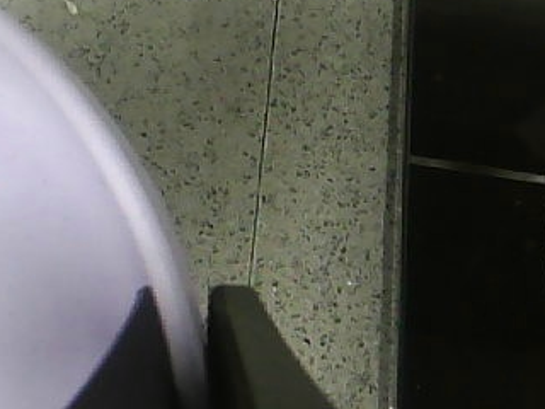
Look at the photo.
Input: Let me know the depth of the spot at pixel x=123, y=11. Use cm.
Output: Around 36.9 cm
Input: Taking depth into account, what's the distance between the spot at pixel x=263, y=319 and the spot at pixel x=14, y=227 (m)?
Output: Around 0.052 m
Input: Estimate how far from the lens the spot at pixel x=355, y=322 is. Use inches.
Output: Around 13.6 in
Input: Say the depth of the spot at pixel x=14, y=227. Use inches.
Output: Around 5.4 in
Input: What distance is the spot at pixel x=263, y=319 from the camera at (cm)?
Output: Around 10.7 cm
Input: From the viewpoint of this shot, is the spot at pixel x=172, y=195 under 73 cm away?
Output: Yep
